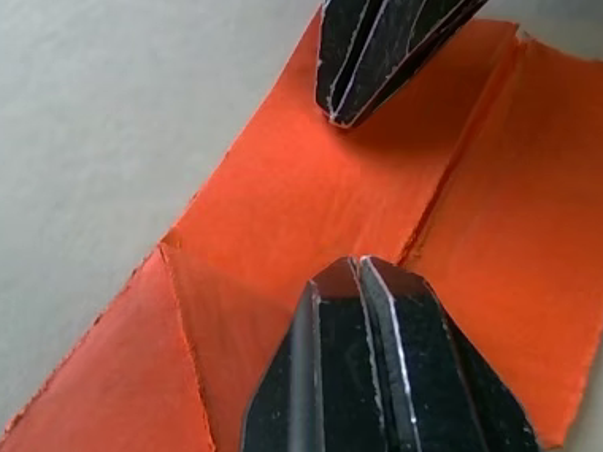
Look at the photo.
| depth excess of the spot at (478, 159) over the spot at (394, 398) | 58 millimetres |
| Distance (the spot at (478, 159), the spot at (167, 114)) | 62 millimetres |
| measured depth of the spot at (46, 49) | 135 millimetres |
